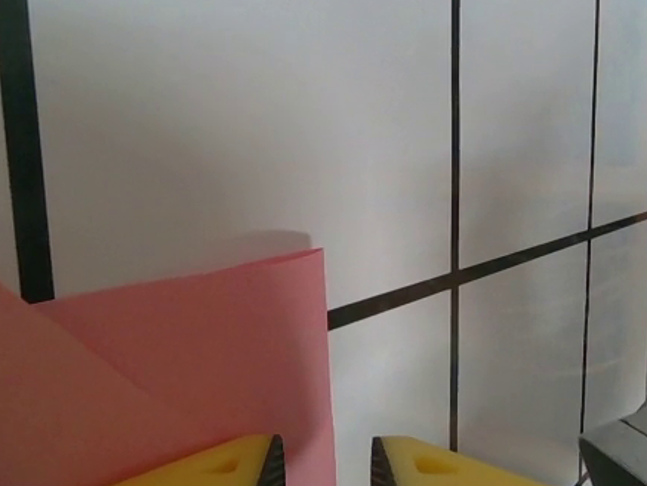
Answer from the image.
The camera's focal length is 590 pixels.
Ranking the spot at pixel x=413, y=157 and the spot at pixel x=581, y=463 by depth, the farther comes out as the spot at pixel x=581, y=463.
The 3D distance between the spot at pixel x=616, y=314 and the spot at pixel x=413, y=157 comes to 17.2 cm.
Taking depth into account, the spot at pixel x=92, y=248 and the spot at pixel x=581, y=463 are 22.4 cm apart.
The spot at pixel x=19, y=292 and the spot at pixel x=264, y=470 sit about 3.9 cm from each other.
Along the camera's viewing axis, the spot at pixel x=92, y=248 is 7.5 cm out.
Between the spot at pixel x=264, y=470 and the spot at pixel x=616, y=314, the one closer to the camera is the spot at pixel x=264, y=470.
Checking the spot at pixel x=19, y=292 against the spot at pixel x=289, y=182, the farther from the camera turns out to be the spot at pixel x=289, y=182.
